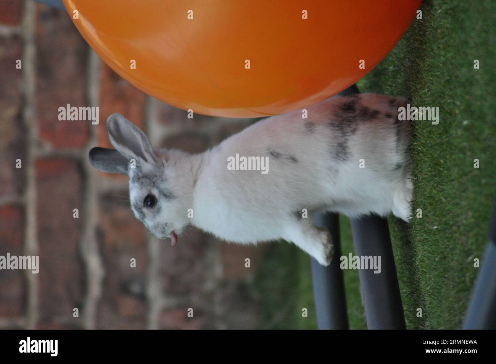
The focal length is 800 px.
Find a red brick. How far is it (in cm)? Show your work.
Position in the image: (59, 237)
Endpoints: (58, 158), (59, 319)
Size in pixels = √((59 - 58)² + (319 - 158)²) = 161 px
Real size ≈ 23.6 cm
Distance from the camera = focal length · real size / size in pixels = 800 · 23.6 / 161 = 117.3 cm
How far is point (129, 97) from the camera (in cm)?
119.8
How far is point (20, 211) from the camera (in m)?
1.177
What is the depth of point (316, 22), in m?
0.619
